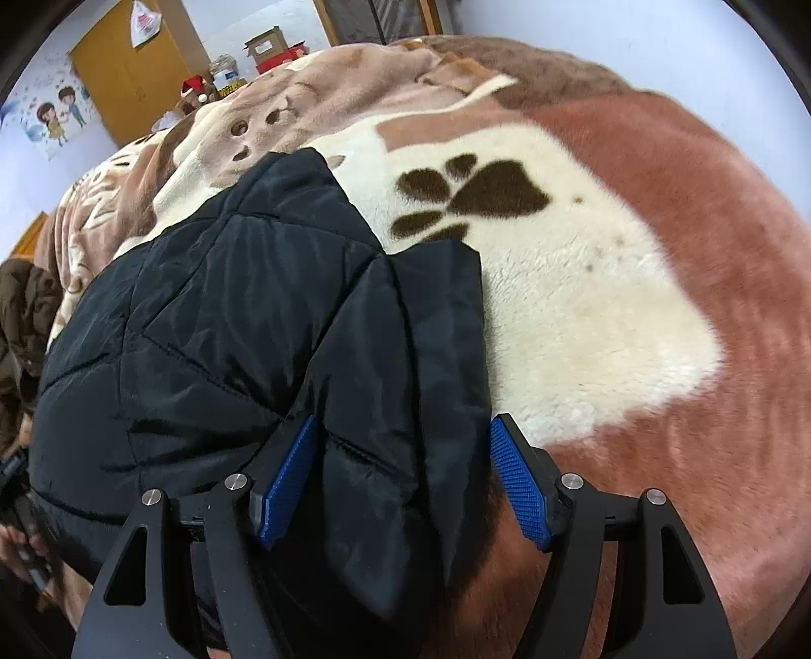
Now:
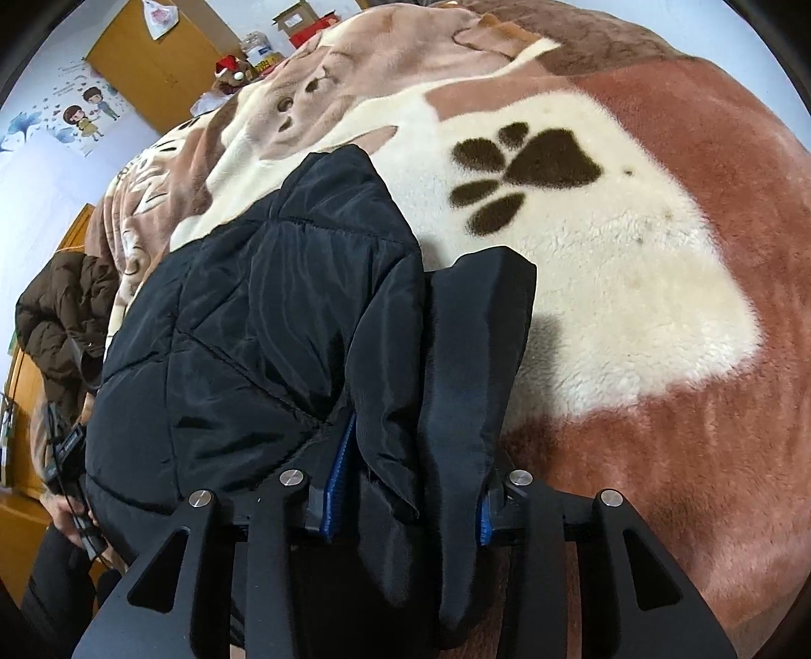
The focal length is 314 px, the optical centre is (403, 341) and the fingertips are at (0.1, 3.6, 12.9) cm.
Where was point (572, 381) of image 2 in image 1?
[519, 415]
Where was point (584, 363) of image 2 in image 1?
[532, 395]
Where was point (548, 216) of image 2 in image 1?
[493, 246]
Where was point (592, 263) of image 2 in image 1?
[539, 294]
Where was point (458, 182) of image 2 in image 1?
[401, 212]
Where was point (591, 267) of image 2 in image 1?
[538, 299]
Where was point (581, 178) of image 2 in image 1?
[528, 207]
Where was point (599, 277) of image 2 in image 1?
[547, 308]
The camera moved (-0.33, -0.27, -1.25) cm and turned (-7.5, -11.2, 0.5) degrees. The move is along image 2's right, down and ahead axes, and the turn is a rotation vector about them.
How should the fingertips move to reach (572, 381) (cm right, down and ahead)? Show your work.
In image 1: (519, 415)
Lens distortion: too large to triangulate
Estimated depth ≈ 13.6 cm
Right of the camera ≈ 8.3 cm
Down from the camera ≈ 2.0 cm
Offset = (right, down, depth) - fingertips = (8.3, 2.0, 13.6) - (0.1, 3.6, 12.9) = (8.2, -1.6, 0.7) cm
Would closing now pinch that exact spot? no
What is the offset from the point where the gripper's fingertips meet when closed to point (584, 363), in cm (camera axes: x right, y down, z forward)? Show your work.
In image 1: (532, 395)
Lens distortion: too large to triangulate
Estimated depth ≈ 13.5 cm
Right of the camera ≈ 8.9 cm
Down from the camera ≈ 1.1 cm
Offset = (right, down, depth) - fingertips = (8.9, 1.1, 13.5) - (0.1, 3.6, 12.9) = (8.8, -2.5, 0.6) cm
Would closing now pinch that exact spot? no
